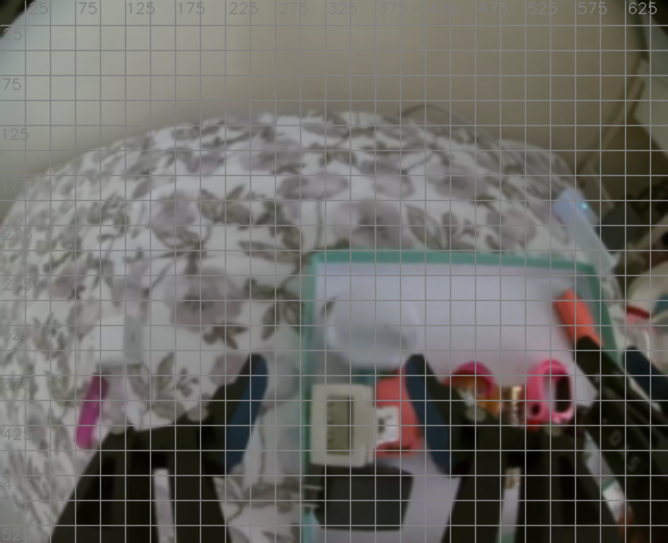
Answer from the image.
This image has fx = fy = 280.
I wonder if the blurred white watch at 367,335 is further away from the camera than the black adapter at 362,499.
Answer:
Yes
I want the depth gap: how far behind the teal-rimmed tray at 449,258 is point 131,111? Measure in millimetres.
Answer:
129
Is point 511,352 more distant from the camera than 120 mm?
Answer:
Yes
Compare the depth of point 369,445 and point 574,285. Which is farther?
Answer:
point 574,285
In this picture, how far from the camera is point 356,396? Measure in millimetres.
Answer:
149
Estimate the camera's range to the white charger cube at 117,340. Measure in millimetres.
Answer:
171
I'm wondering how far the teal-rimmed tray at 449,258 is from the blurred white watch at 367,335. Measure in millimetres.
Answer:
93
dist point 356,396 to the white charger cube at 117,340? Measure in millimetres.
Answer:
191
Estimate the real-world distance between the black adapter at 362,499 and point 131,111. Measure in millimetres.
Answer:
596
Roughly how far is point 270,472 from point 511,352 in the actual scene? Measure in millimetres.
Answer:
208
